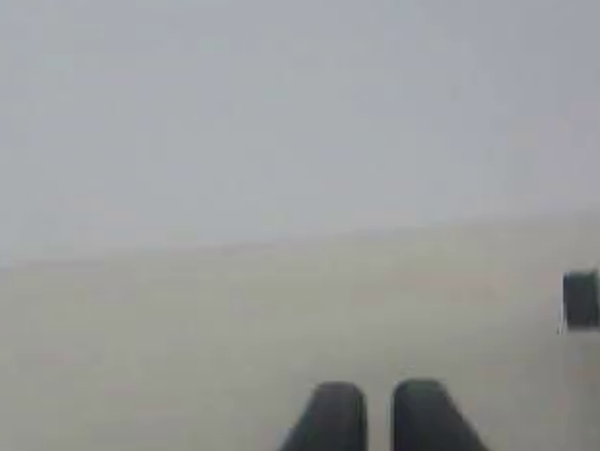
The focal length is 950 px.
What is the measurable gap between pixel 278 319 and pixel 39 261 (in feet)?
0.827

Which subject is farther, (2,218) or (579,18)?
(2,218)

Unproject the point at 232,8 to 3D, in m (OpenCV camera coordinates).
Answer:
(-0.046, -0.150, 0.669)

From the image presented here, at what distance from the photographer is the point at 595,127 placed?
0.658 meters

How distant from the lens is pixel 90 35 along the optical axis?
0.695 meters

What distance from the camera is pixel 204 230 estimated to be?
0.746m

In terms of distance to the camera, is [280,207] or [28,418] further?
[280,207]

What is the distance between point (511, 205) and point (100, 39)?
31.9 centimetres

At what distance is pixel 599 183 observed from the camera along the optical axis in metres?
0.677

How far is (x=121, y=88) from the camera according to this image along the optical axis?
27.92 inches

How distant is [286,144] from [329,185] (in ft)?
0.144

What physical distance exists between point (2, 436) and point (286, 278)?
0.213 metres

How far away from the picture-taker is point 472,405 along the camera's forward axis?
19.64 inches

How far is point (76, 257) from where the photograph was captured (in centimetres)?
77.5

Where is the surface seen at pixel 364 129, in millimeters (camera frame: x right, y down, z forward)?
(46, -70, 689)

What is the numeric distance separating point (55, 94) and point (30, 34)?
0.149 feet

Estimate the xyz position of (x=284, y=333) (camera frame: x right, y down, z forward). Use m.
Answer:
(-0.010, 0.068, 0.603)

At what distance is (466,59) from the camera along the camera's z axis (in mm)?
652

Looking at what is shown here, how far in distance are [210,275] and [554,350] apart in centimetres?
27.3

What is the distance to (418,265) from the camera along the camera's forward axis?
25.85 inches
